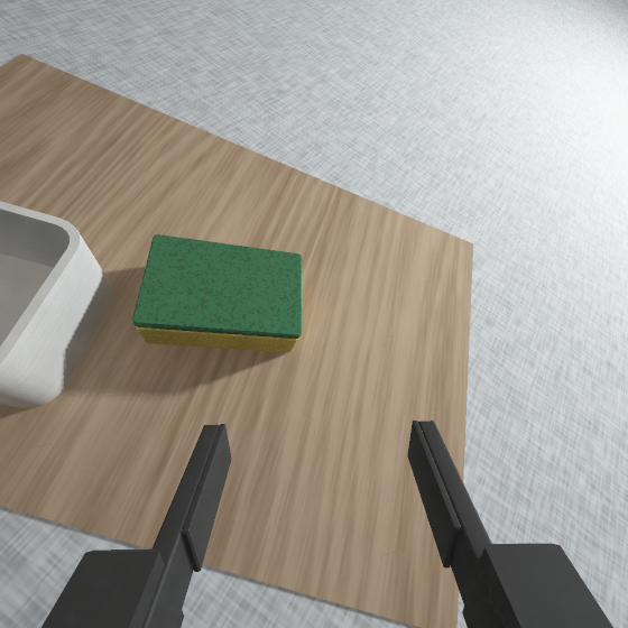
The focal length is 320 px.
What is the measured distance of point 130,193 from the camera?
0.247m

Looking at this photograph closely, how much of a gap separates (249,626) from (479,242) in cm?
34.8

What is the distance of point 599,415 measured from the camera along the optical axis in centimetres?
27.0

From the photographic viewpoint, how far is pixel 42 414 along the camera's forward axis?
174 mm

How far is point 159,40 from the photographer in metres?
0.335

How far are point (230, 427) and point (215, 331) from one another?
61mm

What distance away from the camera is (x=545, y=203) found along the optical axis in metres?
0.386

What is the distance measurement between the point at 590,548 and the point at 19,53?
1.973ft

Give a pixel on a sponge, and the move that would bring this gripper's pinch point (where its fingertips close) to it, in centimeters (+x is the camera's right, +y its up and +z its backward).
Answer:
[220, 296], offset (-5.9, 5.4, -8.2)

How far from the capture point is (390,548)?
0.189 m

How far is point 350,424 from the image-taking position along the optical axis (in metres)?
0.214

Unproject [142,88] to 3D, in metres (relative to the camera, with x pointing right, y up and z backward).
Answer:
(-0.162, 0.213, -0.300)

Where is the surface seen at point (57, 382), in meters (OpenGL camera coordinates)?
(-0.141, -0.038, -0.174)

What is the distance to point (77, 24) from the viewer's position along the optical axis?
0.315 m

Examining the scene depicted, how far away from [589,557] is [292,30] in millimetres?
606

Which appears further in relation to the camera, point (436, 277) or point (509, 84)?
point (509, 84)

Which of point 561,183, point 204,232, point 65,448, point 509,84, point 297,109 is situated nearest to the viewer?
point 65,448

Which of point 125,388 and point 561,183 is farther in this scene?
point 561,183
